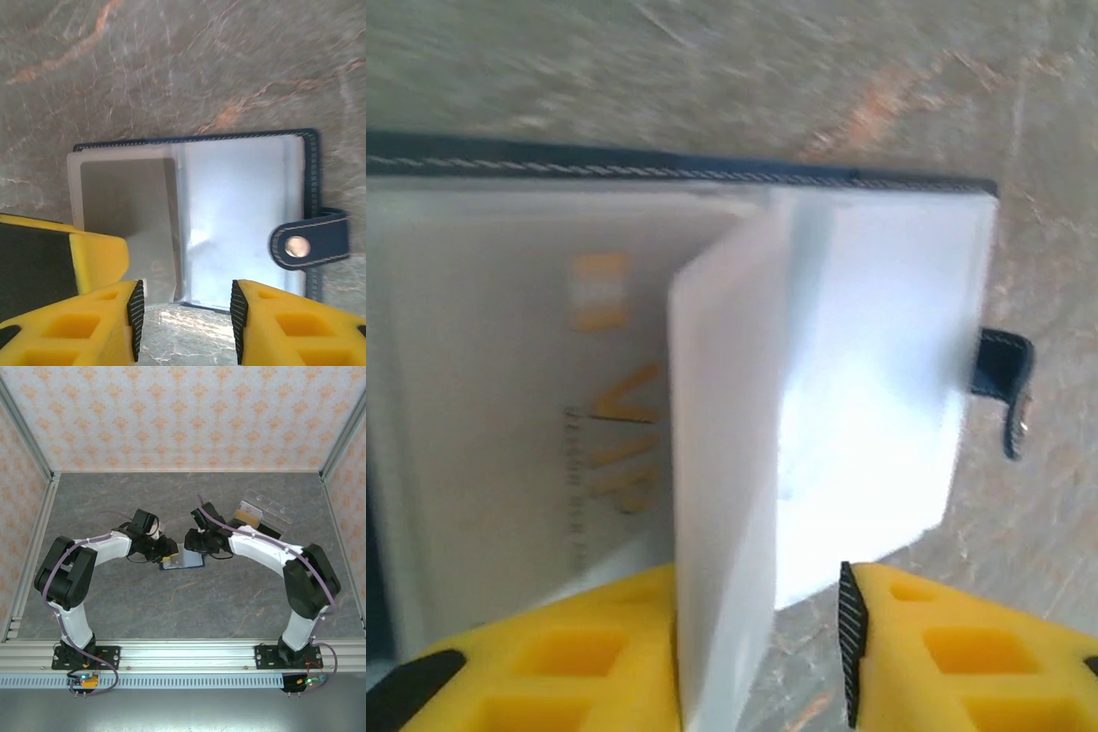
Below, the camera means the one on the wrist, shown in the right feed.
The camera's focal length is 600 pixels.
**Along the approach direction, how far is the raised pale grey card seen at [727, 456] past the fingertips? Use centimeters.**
Approximately 1.4 centimeters.

